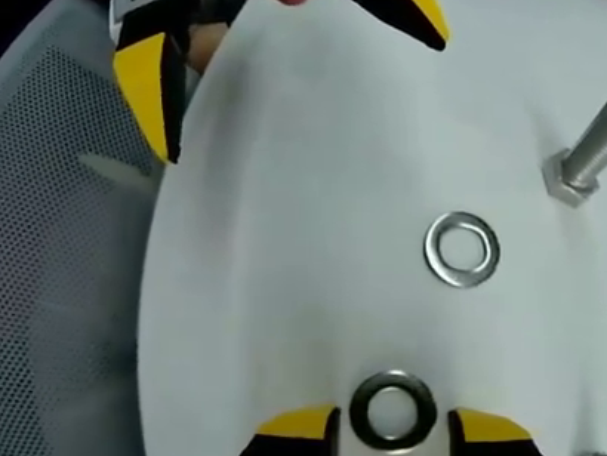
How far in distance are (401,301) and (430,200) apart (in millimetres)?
50

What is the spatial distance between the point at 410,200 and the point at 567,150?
9.4 cm

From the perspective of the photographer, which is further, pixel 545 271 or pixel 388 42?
pixel 388 42

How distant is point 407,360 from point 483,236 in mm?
66

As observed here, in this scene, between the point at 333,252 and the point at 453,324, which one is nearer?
the point at 453,324

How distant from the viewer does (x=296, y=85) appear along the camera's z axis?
0.195 m

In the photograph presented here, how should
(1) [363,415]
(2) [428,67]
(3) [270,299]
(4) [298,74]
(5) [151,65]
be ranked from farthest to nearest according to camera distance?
1. (4) [298,74]
2. (2) [428,67]
3. (3) [270,299]
4. (1) [363,415]
5. (5) [151,65]

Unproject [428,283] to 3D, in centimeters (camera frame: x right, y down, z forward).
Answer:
(5.3, 2.3, 12.5)

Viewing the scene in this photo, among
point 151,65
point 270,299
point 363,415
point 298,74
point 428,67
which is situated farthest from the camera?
point 298,74

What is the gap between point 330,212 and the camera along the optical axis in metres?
0.150

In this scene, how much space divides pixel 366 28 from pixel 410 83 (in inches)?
3.15

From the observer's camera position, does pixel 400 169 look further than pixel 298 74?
No

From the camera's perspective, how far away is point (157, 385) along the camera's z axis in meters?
0.140

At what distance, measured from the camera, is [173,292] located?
157mm

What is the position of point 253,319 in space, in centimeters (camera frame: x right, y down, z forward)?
(-2.4, 4.0, 13.9)

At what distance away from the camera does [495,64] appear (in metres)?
0.170

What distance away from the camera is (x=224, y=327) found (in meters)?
0.141

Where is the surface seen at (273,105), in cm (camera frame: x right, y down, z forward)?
(-2.3, -7.8, 19.1)

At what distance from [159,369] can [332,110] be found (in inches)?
6.77

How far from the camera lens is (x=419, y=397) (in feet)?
0.346

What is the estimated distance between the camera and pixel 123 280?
20.1 cm

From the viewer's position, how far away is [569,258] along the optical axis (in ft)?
0.361
